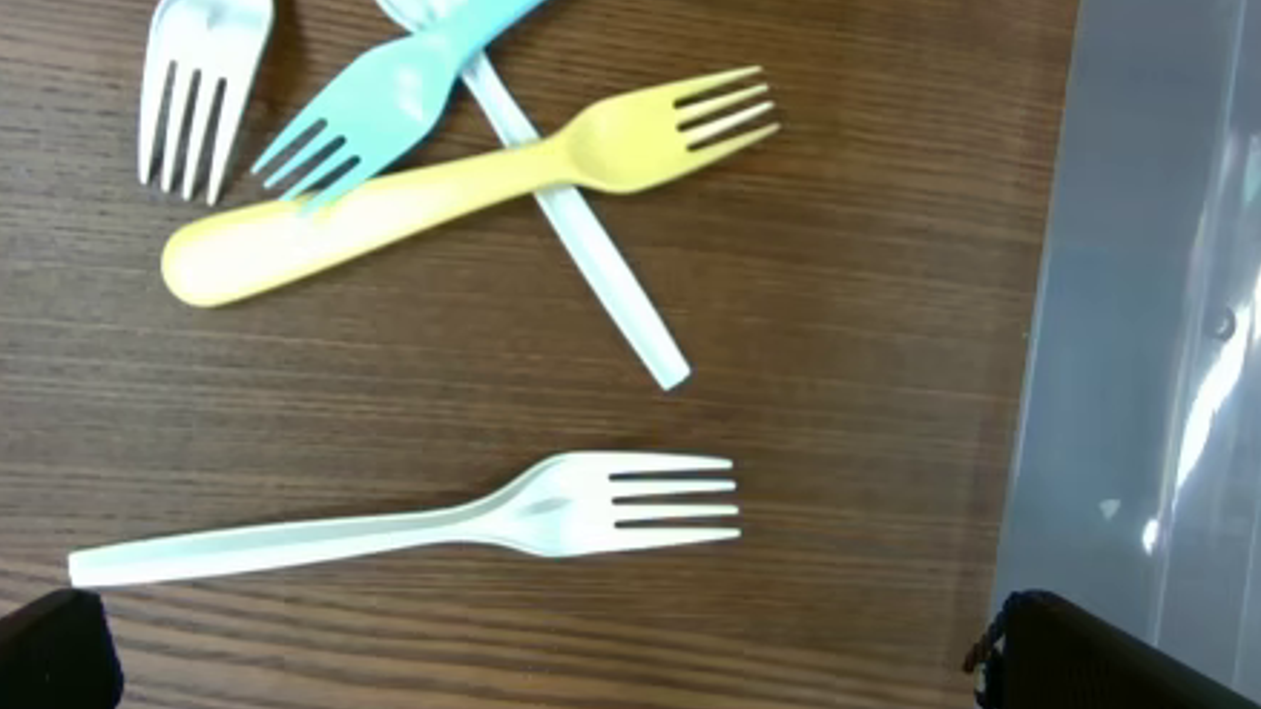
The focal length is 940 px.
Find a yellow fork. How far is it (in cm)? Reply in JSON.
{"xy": [621, 150], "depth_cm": 24.1}
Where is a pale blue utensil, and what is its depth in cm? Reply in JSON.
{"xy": [371, 116], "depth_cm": 23.1}
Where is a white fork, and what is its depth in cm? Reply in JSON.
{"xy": [555, 518], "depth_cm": 24.1}
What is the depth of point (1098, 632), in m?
0.08
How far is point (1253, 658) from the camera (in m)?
0.26
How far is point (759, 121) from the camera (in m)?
0.25
